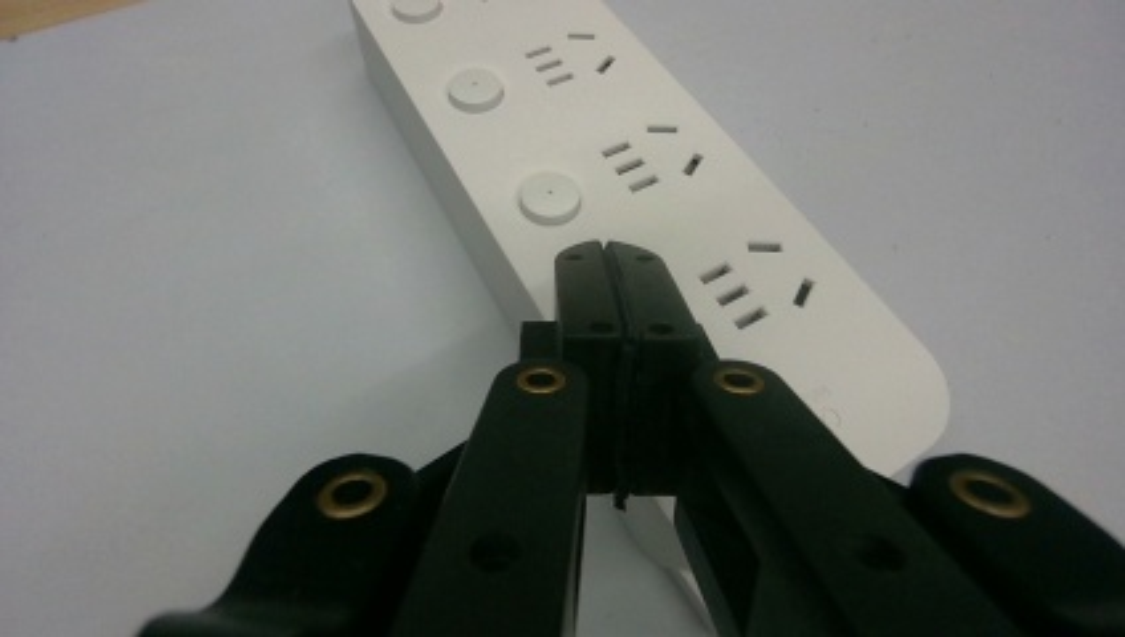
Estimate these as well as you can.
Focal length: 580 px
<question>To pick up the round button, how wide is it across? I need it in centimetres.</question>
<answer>1.4 centimetres</answer>
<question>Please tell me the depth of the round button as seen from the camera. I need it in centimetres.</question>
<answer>13.9 centimetres</answer>
